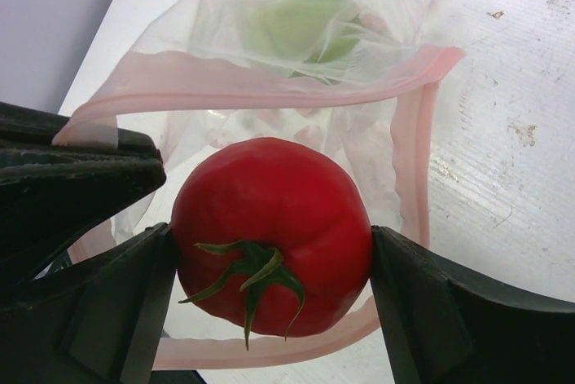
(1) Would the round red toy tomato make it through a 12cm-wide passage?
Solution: yes
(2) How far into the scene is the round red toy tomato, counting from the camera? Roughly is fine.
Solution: around 11cm
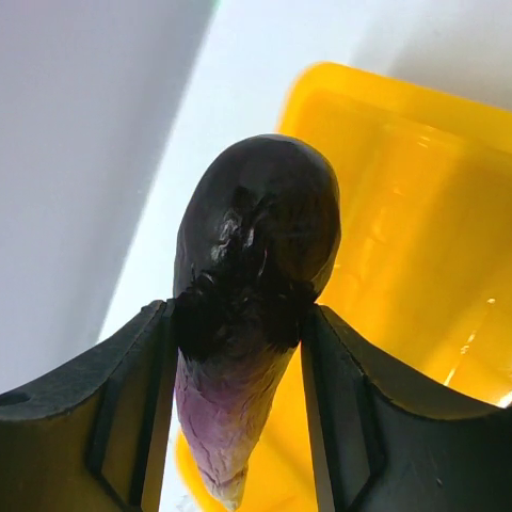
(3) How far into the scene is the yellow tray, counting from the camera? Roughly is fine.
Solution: around 21cm
